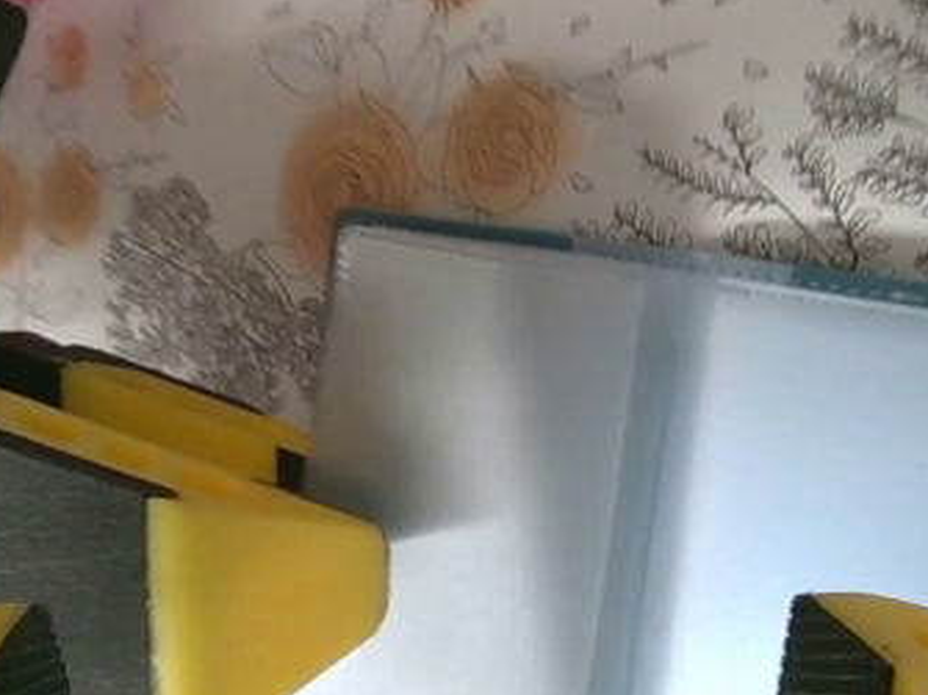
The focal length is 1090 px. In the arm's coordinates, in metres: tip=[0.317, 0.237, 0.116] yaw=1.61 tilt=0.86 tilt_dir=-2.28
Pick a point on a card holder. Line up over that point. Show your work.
Card holder: pixel (710, 488)
Where the gripper would land: (800, 518)
Error right in the picture: about -0.015 m
Error up in the picture: about 0.003 m
Picture right, in the arm's axes = (cos(yaw), sin(yaw)) = (cos(1.61), sin(1.61)) = (-0.039, 0.999)
Picture up, in the arm's axes = (-sin(yaw), cos(yaw)) = (-0.999, -0.039)
Move = error right * picture right + error up * picture up = -0.015 * (-0.039, 0.999) + 0.003 * (-0.999, -0.039) = (-0.002, -0.015) m
Target = tip + move = (0.317, 0.237) + (-0.002, -0.015) = (0.315, 0.222) m
Length of the move = sqrt((-0.002)^2 + (-0.015)^2) = 0.015 m
Already lined up (within 0.02 m)? 0.015 < 0.02, so yes
